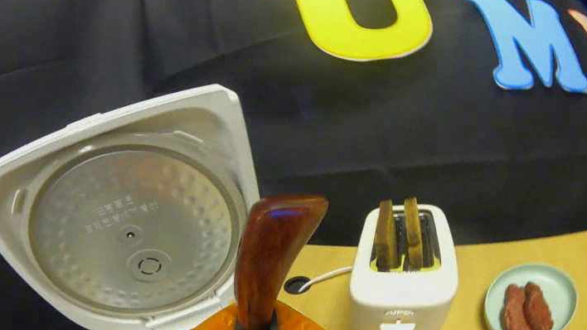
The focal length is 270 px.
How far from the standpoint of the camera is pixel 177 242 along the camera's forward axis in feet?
0.660

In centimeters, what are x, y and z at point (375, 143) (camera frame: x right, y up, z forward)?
(19.8, 6.0, 61.8)

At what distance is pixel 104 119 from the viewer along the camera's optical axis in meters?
0.134

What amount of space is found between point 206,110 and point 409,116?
0.525 m

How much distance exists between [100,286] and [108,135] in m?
0.149

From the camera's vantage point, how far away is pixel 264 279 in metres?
0.090

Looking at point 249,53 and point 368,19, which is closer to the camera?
point 368,19

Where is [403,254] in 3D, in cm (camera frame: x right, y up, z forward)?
(13.5, -11.6, 28.2)

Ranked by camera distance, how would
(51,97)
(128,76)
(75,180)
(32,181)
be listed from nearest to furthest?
(32,181) → (75,180) → (51,97) → (128,76)

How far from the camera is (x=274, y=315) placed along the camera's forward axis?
0.106 m

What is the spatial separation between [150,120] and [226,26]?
2.217ft

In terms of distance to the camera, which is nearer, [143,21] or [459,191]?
[459,191]

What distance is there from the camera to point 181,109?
0.165m

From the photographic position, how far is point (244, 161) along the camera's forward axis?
0.218 meters

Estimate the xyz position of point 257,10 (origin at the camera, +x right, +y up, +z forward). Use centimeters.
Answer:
(-7.9, 49.7, 62.4)

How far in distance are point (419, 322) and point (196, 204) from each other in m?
0.268

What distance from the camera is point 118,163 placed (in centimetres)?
15.6

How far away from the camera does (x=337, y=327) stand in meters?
0.339

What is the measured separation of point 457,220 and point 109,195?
0.707 meters

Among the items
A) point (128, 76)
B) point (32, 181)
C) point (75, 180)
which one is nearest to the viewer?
point (32, 181)

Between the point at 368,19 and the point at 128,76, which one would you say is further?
the point at 128,76

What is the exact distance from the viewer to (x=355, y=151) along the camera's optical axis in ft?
2.098

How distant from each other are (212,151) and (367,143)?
48.9cm
